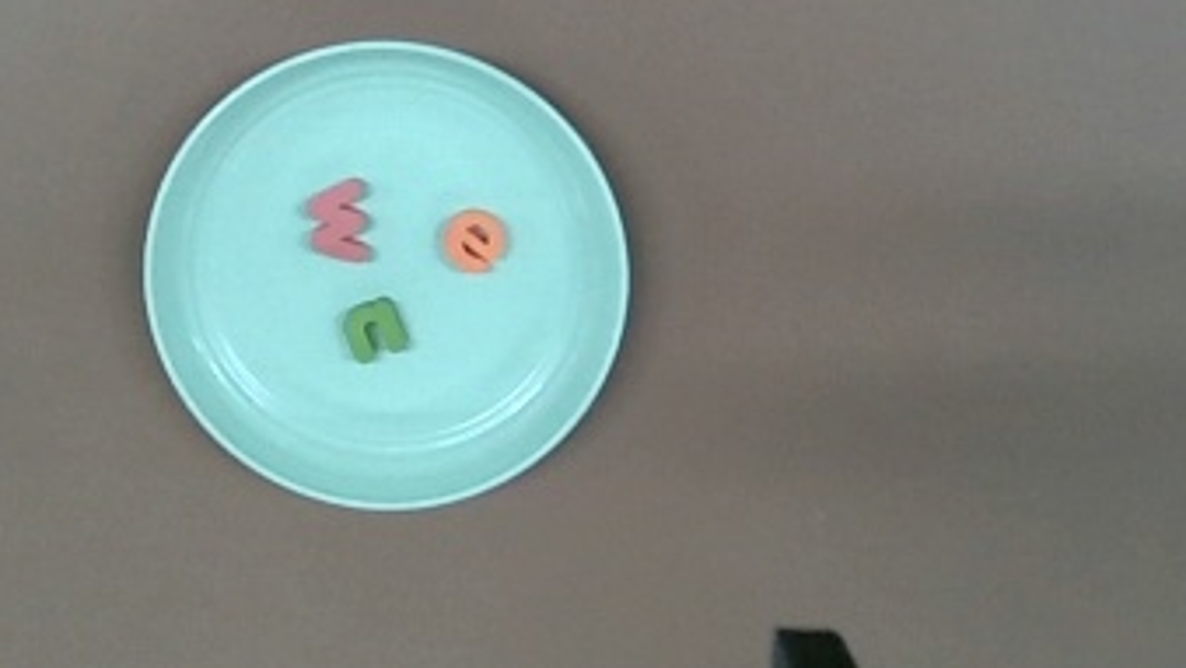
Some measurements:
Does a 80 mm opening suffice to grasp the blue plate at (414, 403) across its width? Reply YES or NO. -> NO
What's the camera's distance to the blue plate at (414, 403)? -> 0.588 m
